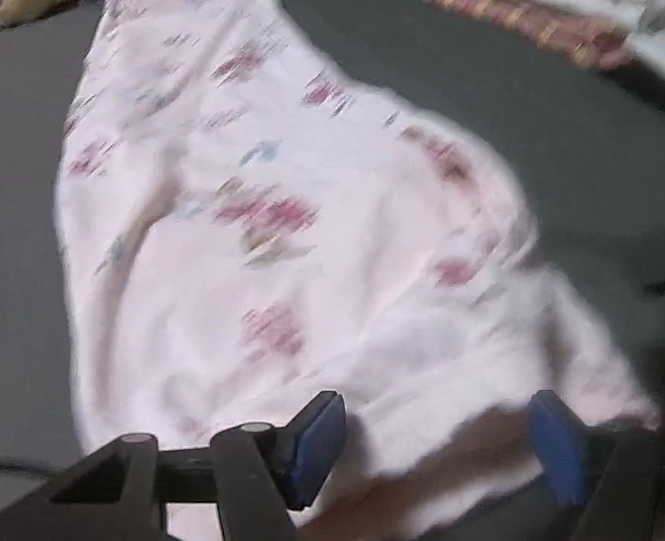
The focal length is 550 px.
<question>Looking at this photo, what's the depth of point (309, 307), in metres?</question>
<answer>Somewhere near 0.23 m.</answer>
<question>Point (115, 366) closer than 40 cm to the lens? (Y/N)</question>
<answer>Y</answer>
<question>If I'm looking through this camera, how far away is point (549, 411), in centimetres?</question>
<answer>Roughly 12 cm.</answer>
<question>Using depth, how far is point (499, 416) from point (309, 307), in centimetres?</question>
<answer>roughly 10 cm</answer>
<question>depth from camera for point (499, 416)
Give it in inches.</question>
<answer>6 in, roughly.</answer>
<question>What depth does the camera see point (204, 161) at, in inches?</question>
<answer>About 13 in.</answer>
